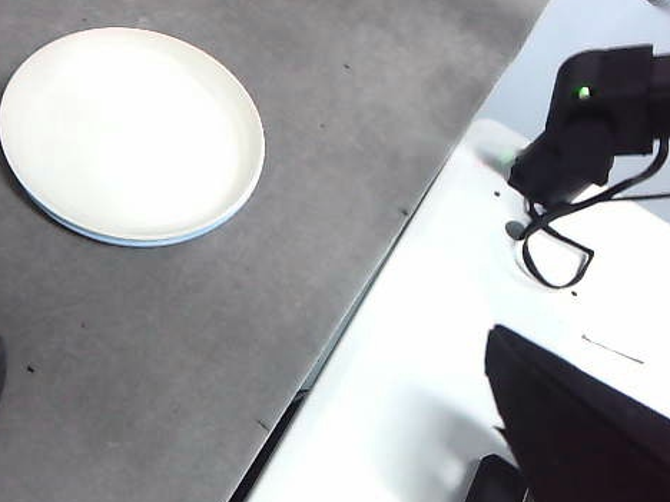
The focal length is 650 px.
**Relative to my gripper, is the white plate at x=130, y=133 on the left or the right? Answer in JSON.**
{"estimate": "left"}

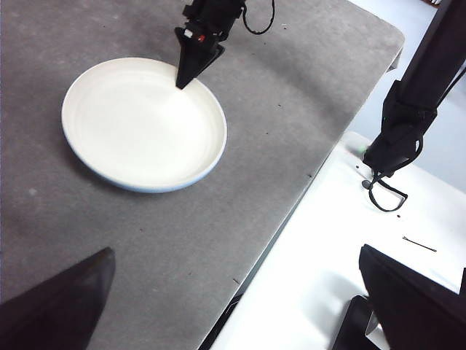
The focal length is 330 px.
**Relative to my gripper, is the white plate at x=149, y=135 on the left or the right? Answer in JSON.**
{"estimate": "left"}

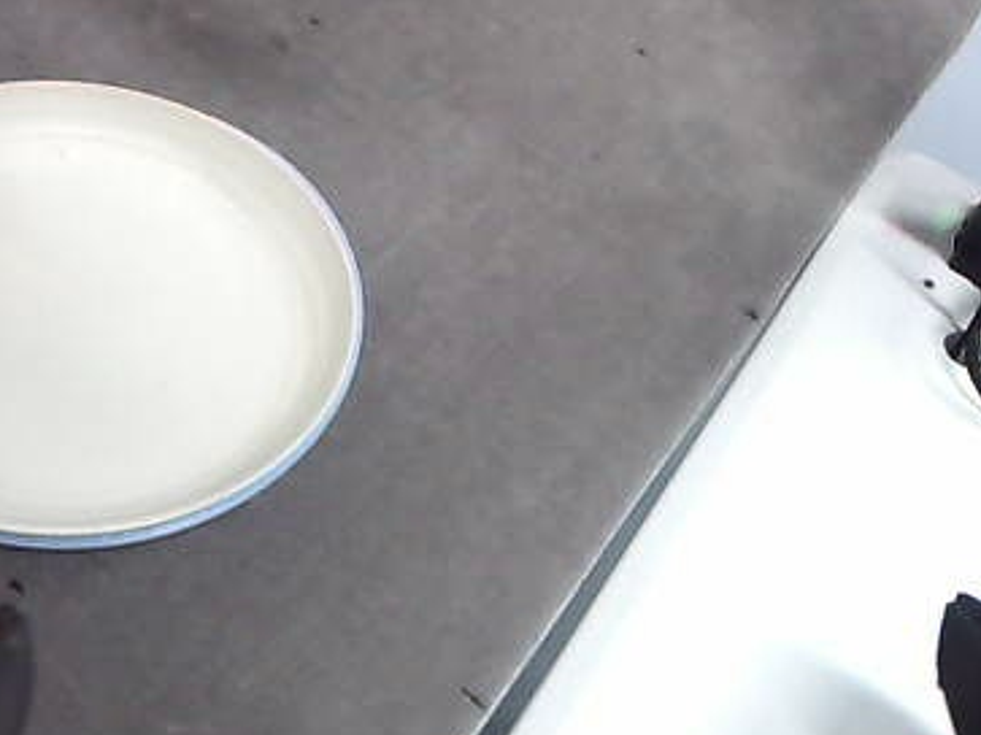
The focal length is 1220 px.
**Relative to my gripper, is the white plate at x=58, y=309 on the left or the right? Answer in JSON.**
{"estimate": "left"}

